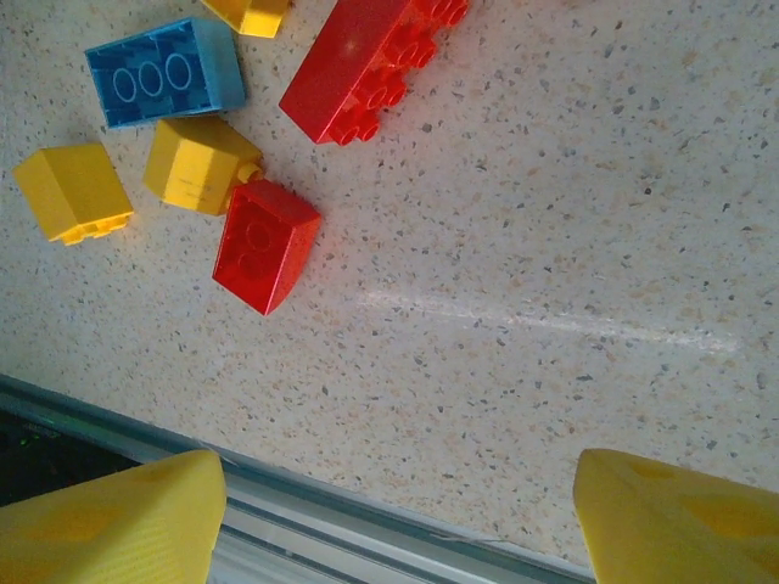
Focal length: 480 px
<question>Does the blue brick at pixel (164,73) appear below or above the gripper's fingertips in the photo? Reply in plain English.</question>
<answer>In the photo, the blue brick at pixel (164,73) is above the gripper's fingertips.</answer>
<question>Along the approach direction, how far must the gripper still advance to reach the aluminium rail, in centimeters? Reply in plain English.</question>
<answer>Close to 12.3 centimetres.</answer>
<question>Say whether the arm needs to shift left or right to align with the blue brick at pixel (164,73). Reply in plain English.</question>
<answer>It's left for the blue brick at pixel (164,73).</answer>
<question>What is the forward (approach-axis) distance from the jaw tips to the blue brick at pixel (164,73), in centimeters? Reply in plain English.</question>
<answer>Approx. 13.8 centimetres.</answer>
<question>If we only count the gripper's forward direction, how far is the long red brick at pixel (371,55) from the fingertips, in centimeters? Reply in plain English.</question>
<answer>Estimated 8.8 centimetres.</answer>
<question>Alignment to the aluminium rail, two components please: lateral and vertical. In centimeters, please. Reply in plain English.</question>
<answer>1.7 centimetres to the left and 16.6 centimetres down, then it's aligned.</answer>
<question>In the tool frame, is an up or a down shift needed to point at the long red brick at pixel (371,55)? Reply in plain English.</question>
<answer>In the gripper's own frame, pointing straight at the long red brick at pixel (371,55) requires the gripper to move up.</answer>
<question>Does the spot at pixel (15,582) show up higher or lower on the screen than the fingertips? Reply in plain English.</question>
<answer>In the picture, the spot at pixel (15,582) appears lower than the fingertips.</answer>
